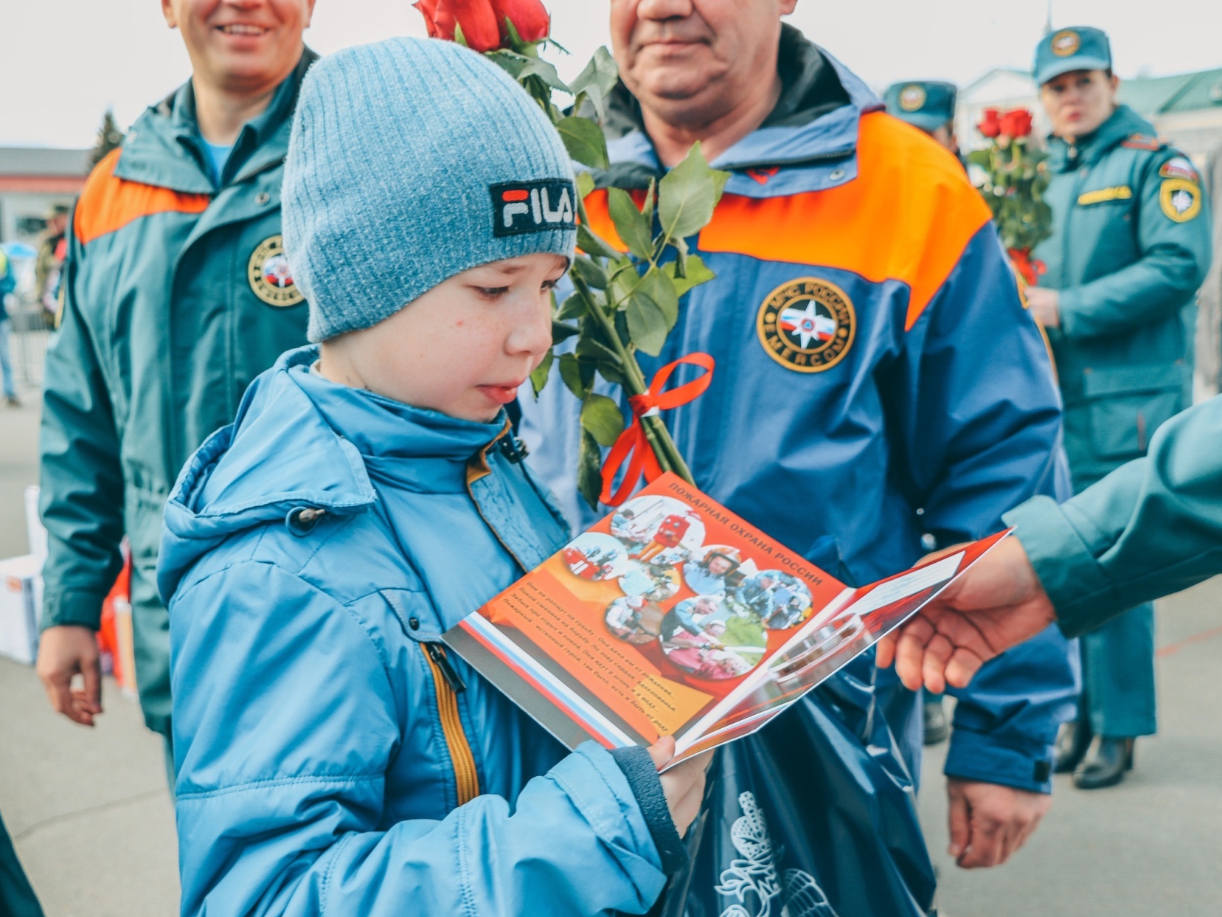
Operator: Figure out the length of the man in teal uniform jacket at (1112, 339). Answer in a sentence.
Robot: Taking its longest dimension, the man in teal uniform jacket at (1112, 339) measures about 165 cm.
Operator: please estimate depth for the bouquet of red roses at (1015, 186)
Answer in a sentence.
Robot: Seen from the camera, the bouquet of red roses at (1015, 186) lies at a depth of 396 cm.
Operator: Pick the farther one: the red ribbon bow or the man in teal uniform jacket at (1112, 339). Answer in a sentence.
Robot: Between the red ribbon bow and the man in teal uniform jacket at (1112, 339), the object deeper in the scene is the man in teal uniform jacket.
